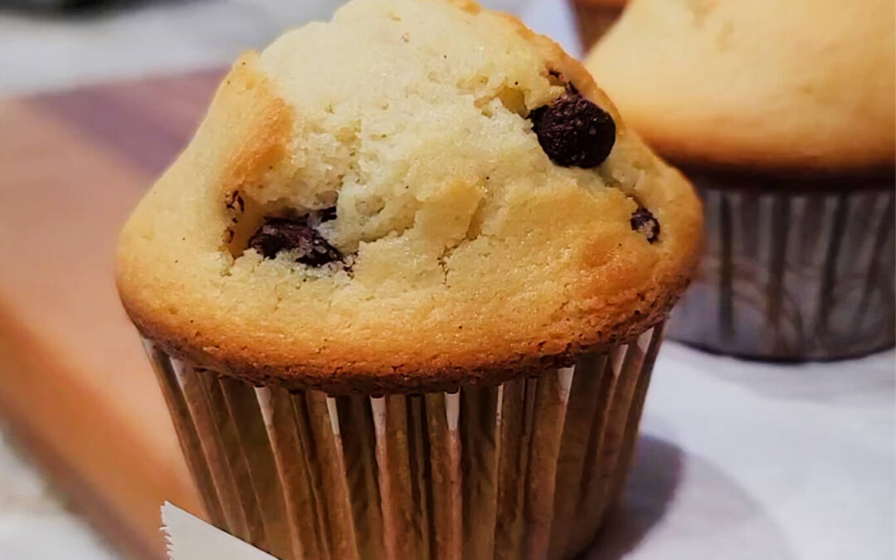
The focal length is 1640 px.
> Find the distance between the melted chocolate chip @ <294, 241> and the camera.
20.3 centimetres
